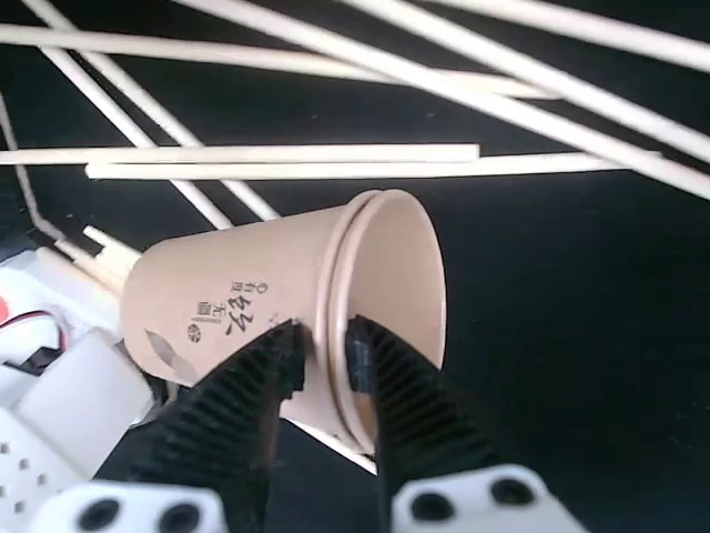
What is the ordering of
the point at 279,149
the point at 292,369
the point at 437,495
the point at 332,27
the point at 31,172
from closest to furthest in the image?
the point at 437,495, the point at 292,369, the point at 332,27, the point at 279,149, the point at 31,172

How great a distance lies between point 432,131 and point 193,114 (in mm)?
80

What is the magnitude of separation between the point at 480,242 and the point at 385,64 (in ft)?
0.225

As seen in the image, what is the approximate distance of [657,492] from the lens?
234 millimetres

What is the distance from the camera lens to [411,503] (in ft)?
0.248

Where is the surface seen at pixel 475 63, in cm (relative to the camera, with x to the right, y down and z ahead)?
(3.6, -5.6, 14.5)

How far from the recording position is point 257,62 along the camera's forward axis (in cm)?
15.5

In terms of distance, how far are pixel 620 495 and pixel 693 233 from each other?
0.475 ft

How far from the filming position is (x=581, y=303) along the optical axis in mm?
184

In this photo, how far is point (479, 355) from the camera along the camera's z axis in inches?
8.13

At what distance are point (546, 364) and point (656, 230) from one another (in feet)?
0.223

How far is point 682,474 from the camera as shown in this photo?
22.5 cm

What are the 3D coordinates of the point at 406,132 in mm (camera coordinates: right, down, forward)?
(18, -40, 160)

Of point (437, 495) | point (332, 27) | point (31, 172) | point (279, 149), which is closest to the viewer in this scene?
point (437, 495)

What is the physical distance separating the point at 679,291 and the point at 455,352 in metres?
0.082

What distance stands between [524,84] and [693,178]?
5.9cm

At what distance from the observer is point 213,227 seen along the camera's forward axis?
0.194 metres

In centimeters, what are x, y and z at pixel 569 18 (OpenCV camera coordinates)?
(5.7, -6.2, 13.1)

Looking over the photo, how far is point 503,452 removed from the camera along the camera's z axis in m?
0.089

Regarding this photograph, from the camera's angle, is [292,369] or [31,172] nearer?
[292,369]

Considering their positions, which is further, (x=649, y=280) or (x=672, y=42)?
(x=649, y=280)

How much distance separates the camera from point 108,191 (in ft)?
0.636

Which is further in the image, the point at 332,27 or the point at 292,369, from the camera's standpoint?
the point at 332,27
